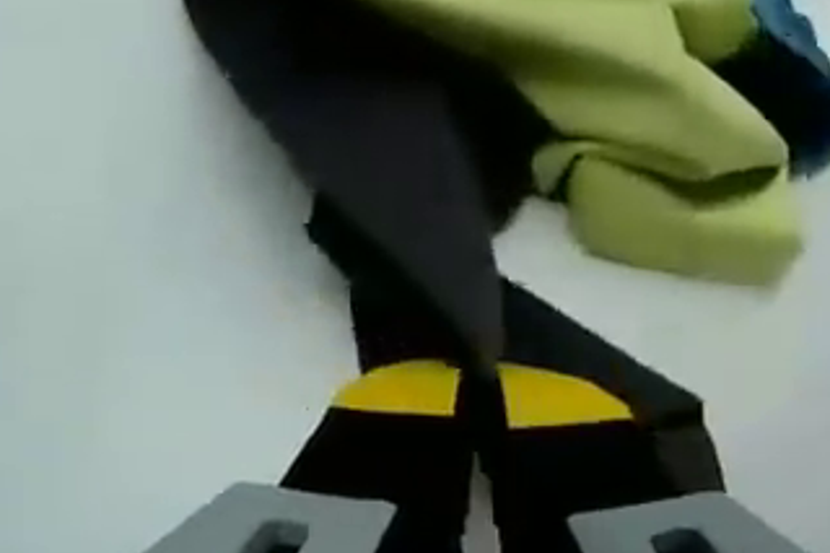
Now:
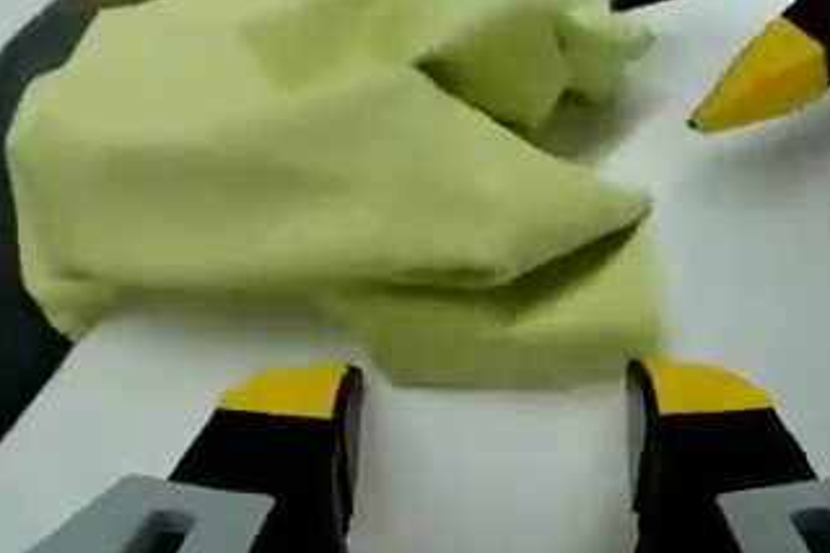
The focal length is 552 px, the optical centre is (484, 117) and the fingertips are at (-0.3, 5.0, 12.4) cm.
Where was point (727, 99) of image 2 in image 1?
out of view
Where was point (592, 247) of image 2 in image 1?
[757, 173]
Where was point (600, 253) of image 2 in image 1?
[758, 181]
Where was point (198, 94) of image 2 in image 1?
out of view
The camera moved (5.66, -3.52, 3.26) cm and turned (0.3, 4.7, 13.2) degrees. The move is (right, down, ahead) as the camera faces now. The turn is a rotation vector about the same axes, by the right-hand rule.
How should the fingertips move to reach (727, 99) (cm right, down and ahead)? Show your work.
In image 1: out of view, so can't triangulate
Depth ≈ 16.3 cm
Right of the camera ≈ 7.7 cm
Down from the camera ≈ -0.6 cm
From the fingertips = (right, down, depth) - fingertips = (7.7, -0.6, 16.3) - (-0.3, 5.0, 12.4) = (8.0, -5.6, 3.9) cm
Between the fingers? no
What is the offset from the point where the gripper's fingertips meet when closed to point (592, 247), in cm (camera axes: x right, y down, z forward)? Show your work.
In image 1: (757, 173)
Lens distortion: too large to triangulate
Depth ≈ 13.8 cm
Right of the camera ≈ 2.8 cm
Down from the camera ≈ 3.4 cm
From the fingertips = (right, down, depth) - fingertips = (2.8, 3.4, 13.8) - (-0.3, 5.0, 12.4) = (3.1, -1.6, 1.4) cm
Between the fingers? maybe
